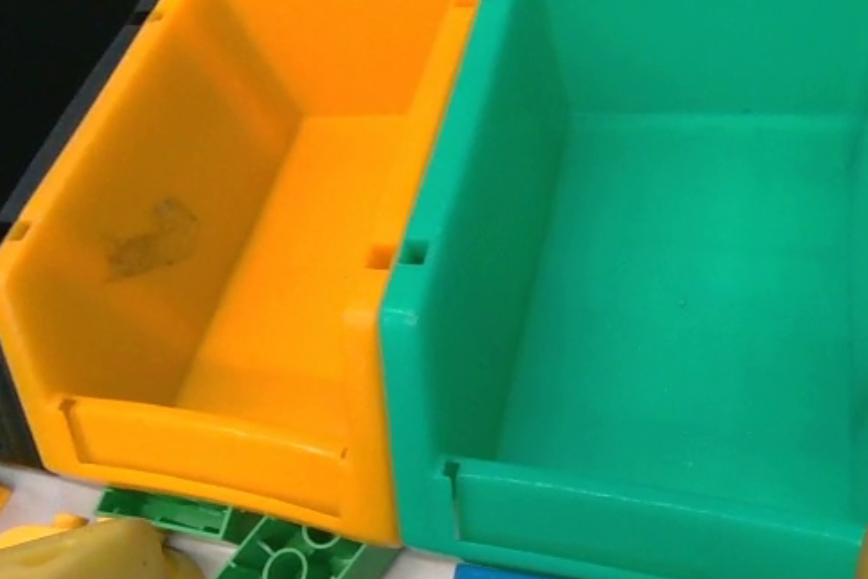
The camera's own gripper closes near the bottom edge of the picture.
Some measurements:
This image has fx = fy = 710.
Could you work out how far sideways the hand has to go to line up with the green open plastic bin located at [703, 263] (centimetres)?

right by 6.4

Distance from the jaw tips to the green open plastic bin located at [703, 263] along the approach axis (centimetres)? Number only.

14.1

